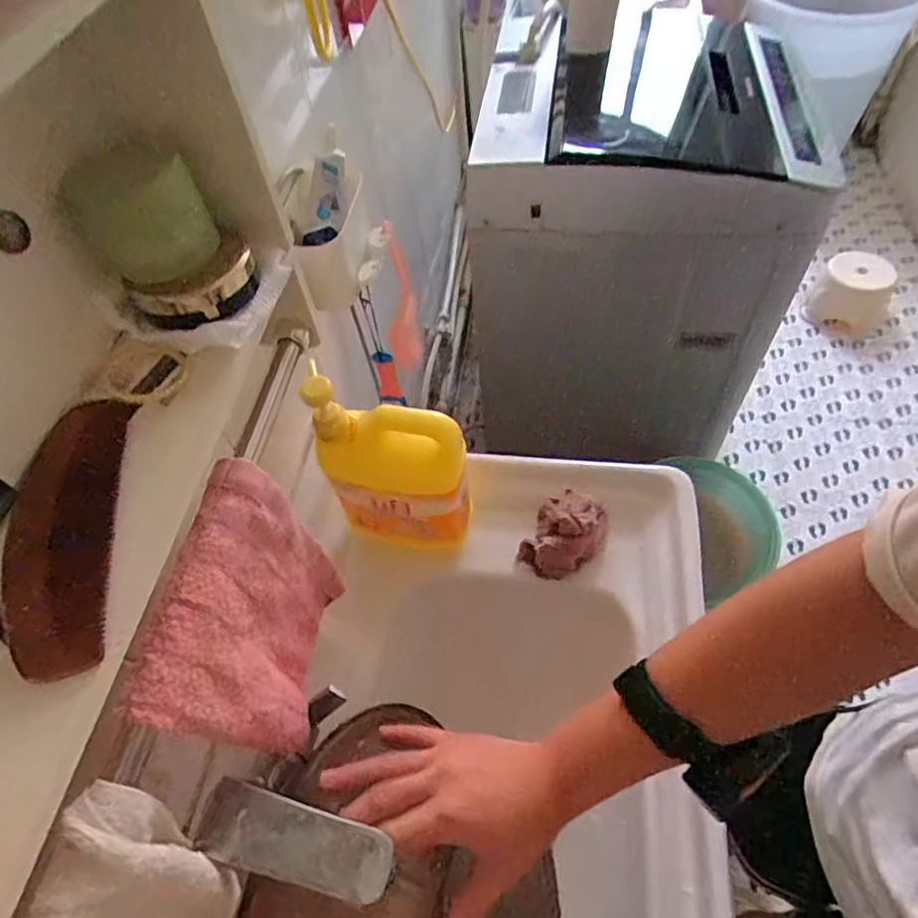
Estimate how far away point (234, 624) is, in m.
0.411
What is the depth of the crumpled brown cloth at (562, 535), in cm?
67.9
